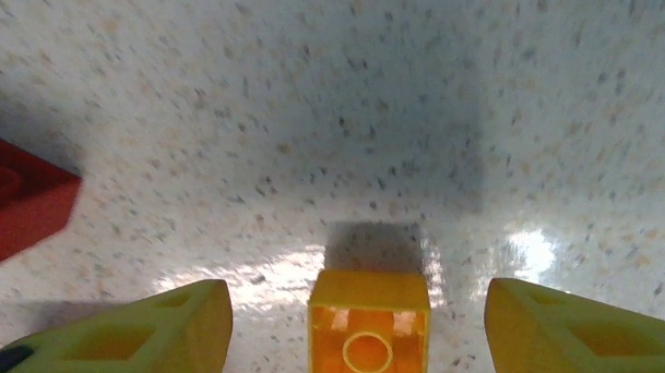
Q: Scrolling through this picture from its upper end, which of the upside-down orange brick at <368, 336> or the red brick at <32, 199> do you come across first?
A: The red brick
Q: If the wrist camera were remounted upside down, on which side of the gripper would the red brick at <32, 199> show up in its photos, left or right?
A: Right
Q: Suppose the robot spins its wrist half a turn around the camera's viewing axis. Would the upside-down orange brick at <368, 336> then appear right or left of the red brick at <32, 199>?
A: Left
